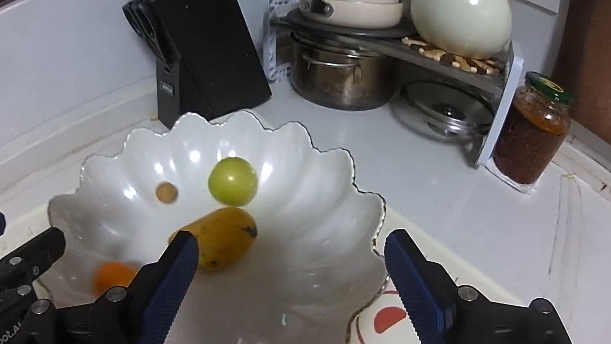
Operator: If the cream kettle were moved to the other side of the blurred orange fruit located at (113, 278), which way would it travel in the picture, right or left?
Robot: Left
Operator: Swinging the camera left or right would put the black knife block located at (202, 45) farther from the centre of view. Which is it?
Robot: Right
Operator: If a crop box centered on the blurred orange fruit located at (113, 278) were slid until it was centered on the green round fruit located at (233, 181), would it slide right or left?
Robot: Right
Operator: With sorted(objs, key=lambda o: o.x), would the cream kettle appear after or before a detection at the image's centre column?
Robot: After
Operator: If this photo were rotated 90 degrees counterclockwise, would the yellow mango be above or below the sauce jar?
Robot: Below
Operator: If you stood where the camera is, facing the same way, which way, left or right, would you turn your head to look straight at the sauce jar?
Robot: Right
